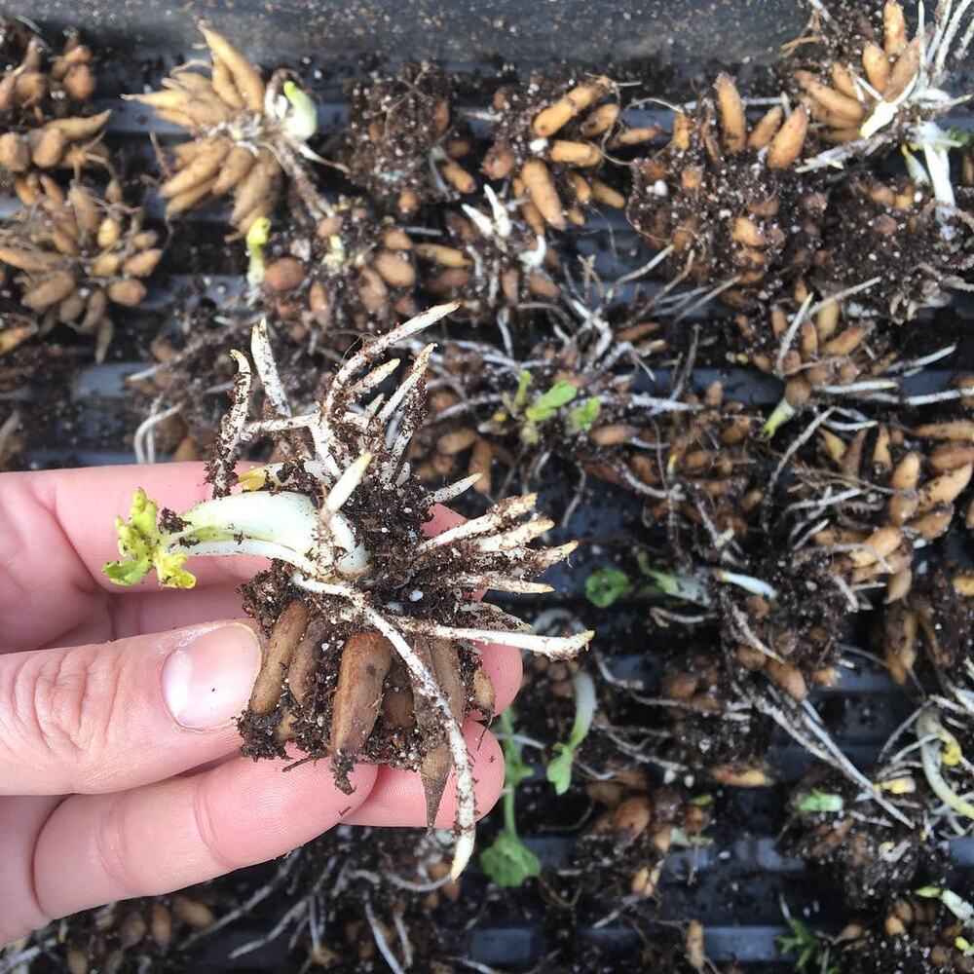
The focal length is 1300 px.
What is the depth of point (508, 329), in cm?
23.5
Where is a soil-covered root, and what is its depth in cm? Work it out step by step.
Position in the image: (355, 558)
Endpoints: (234, 352), (471, 850)
Span in the image = √((471 - 234)² + (850 - 352)²) = 552 px
Actual span ≈ 7.4 cm
Depth = focal length · actual span / span in the image = 1300 · 7.4 / 552 = 17.4 cm
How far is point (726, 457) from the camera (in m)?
0.224
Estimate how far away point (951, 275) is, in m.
0.225
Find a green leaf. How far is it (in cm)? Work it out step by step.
Position in the image: (146, 548)
Endpoints: (132, 495), (168, 587)
Span in the image = √((168 - 132)² + (587 - 495)²) = 99 px
Actual span ≈ 1.2 cm
Depth = focal length · actual span / span in the image = 1300 · 1.2 / 99 = 15.8 cm
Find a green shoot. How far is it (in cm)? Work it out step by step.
Position in the image: (220, 535)
Endpoints: (119, 544), (345, 525)
Span in the image = √((345 - 119)² + (544 - 525)²) = 227 px
Actual span ≈ 2.9 cm
Depth = focal length · actual span / span in the image = 1300 · 2.9 / 227 = 16.6 cm
